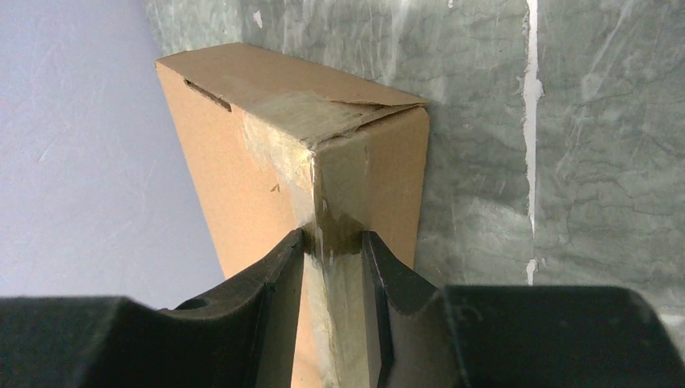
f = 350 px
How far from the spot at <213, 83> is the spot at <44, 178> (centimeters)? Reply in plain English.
Between the spot at <44, 178> and the spot at <213, 83>, the distance is 42.6 cm.

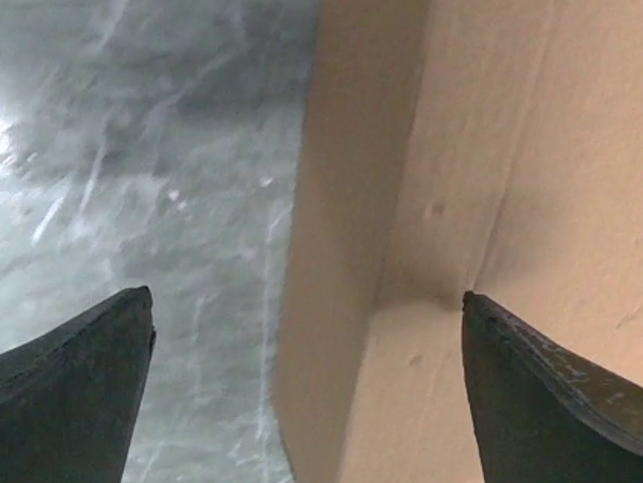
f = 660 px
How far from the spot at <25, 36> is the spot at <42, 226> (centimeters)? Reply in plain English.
Between the spot at <42, 226> and the spot at <25, 36>, the distance is 5.1 cm.

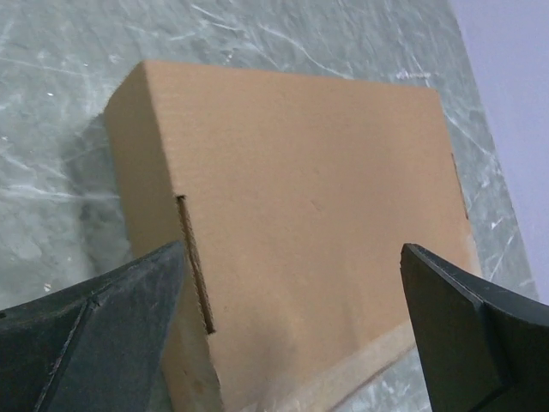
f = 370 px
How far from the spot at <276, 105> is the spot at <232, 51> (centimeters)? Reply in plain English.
Between the spot at <232, 51> and the spot at <276, 105>, the distance is 9.5 cm.

